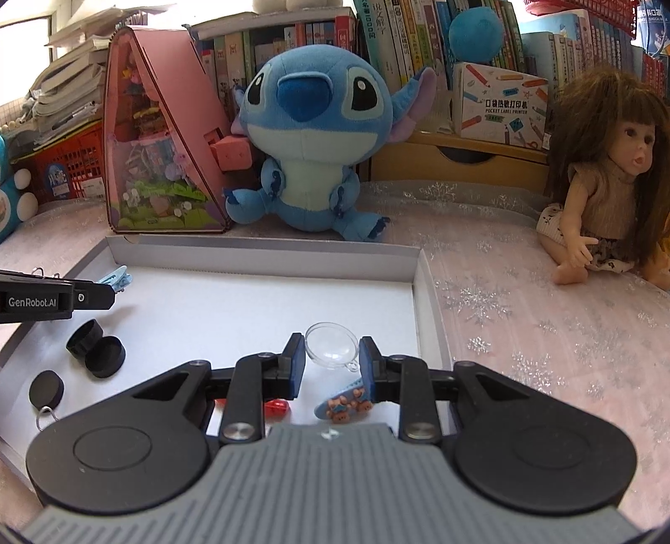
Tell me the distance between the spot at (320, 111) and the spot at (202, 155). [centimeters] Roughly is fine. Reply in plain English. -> Close to 14 centimetres.
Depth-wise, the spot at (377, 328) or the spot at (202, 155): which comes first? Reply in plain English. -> That would be the spot at (377, 328).
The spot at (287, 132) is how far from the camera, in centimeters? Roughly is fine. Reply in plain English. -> The spot at (287, 132) sits about 25 centimetres away.
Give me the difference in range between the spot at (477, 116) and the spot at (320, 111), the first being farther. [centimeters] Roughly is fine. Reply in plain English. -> 8 centimetres.
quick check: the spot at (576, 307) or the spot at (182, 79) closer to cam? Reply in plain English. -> The spot at (576, 307) is nearer.
